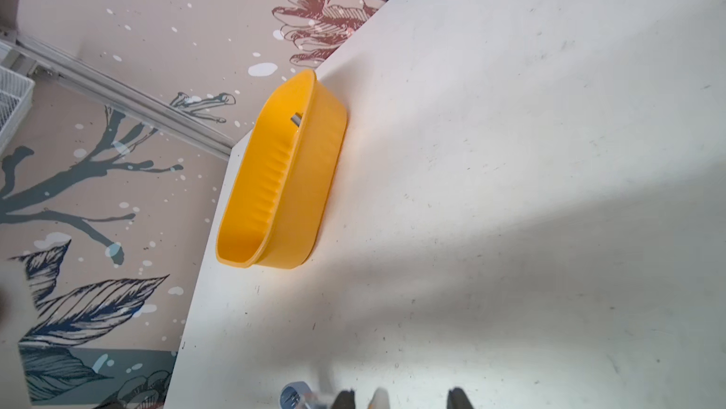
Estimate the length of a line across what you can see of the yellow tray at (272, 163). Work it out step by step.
True size ≈ 21.7 cm
Opposite edges: (258, 263), (315, 73)
Apparent size = √((315 − 258)² + (263 − 73)²) = 198 px
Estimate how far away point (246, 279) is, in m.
0.491
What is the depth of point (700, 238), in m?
0.155
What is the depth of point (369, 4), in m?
0.507
